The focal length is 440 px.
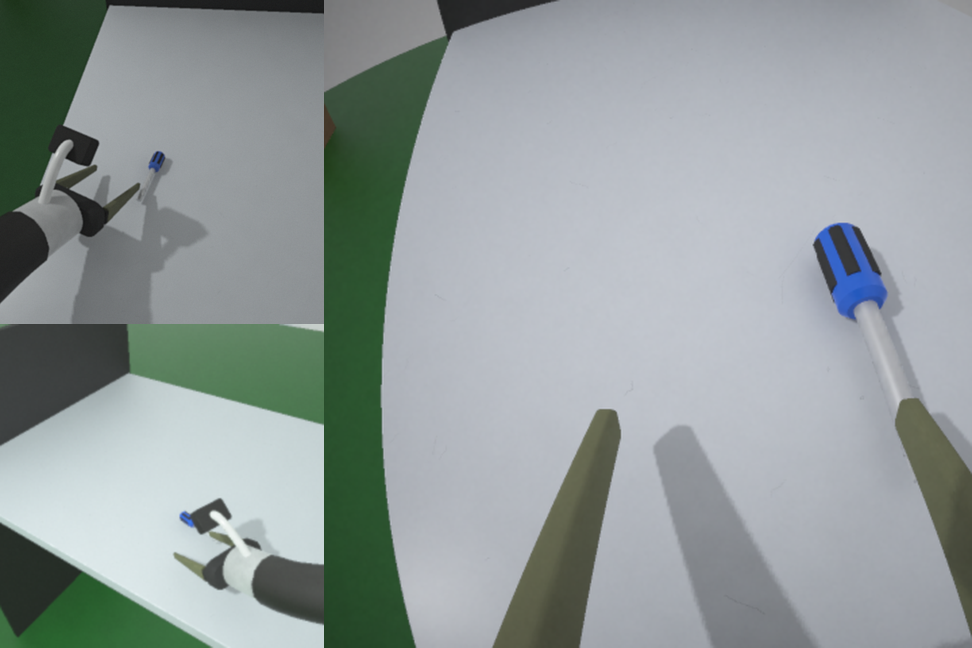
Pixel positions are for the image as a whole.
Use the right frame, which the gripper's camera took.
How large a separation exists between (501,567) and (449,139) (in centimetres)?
29.1

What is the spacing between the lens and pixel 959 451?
12.8 centimetres

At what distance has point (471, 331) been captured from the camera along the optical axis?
0.612 feet

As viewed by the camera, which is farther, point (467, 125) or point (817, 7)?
point (817, 7)

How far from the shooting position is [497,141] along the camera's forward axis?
279 mm

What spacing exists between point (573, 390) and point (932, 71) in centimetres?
42.2

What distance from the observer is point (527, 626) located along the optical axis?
6.5 centimetres

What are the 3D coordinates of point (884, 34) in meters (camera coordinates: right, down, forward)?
(0.253, -0.334, 0.368)

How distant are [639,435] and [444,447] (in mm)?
78

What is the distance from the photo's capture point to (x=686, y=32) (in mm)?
371

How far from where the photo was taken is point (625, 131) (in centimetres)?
26.3

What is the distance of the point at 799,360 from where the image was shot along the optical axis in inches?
6.27

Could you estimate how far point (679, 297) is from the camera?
18.3cm

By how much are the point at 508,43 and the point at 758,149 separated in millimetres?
360

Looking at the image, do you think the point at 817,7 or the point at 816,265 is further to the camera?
the point at 817,7

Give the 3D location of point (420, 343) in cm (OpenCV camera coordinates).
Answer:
(-10.6, 0.9, 18.7)

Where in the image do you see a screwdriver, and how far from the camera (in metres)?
(863, 304), 0.151 metres
